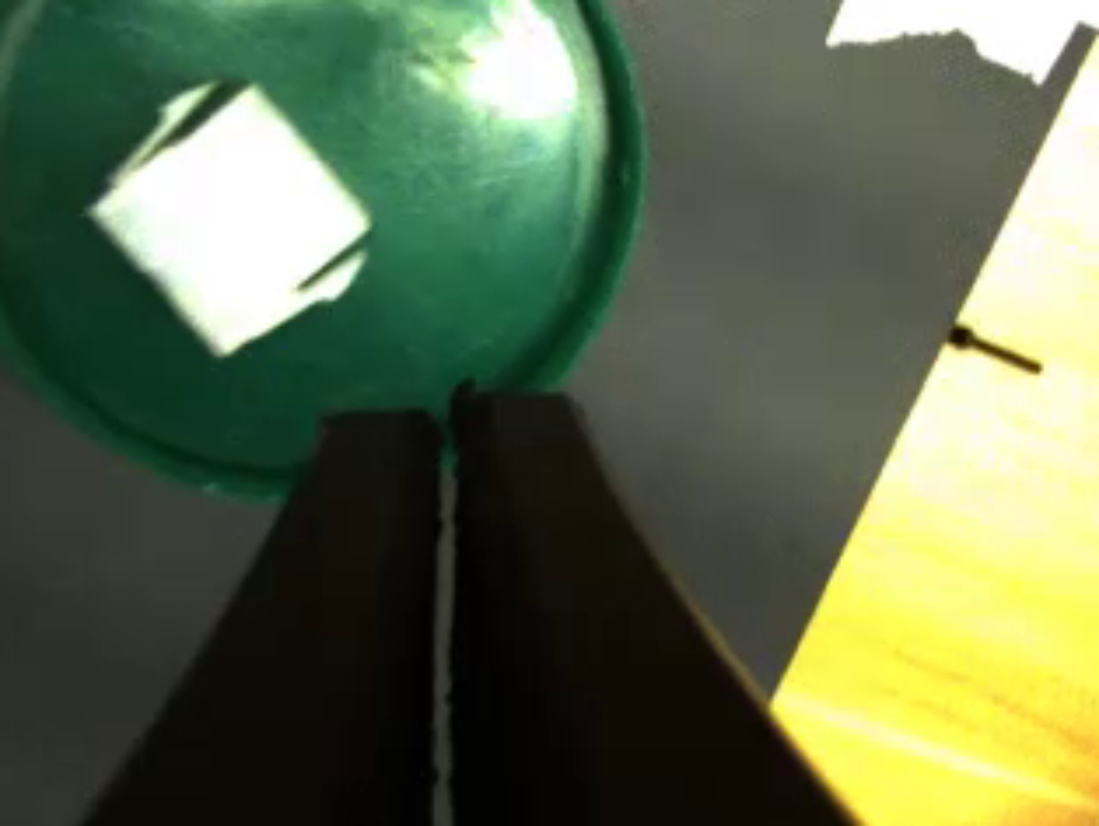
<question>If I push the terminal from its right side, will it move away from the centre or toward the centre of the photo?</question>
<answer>away from the centre</answer>
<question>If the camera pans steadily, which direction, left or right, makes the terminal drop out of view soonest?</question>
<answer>right</answer>
